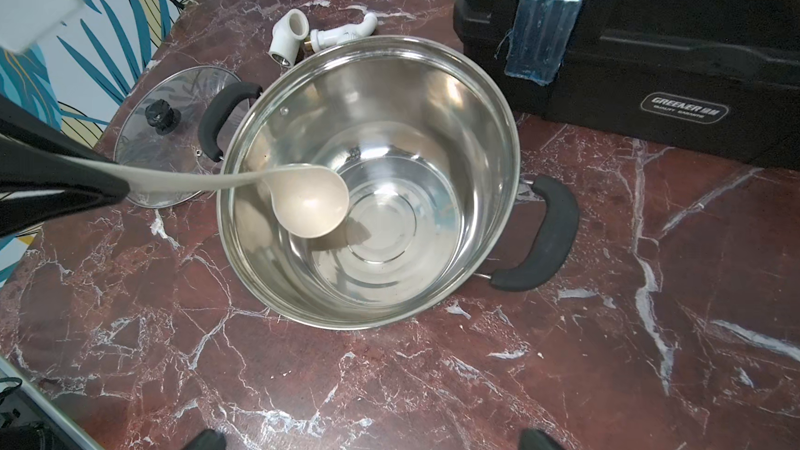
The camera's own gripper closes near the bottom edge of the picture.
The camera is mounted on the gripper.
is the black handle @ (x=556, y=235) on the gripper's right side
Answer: Yes
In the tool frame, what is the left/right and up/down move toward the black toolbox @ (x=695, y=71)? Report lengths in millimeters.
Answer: Right 253 mm; up 106 mm
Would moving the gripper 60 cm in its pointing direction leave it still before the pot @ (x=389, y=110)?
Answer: No
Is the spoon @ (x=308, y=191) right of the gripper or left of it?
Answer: Left
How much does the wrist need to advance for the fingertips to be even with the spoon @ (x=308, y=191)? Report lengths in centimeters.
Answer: 27.7 cm
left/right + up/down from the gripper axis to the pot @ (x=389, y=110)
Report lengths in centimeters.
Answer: Right 2.1 cm; up 7.8 cm
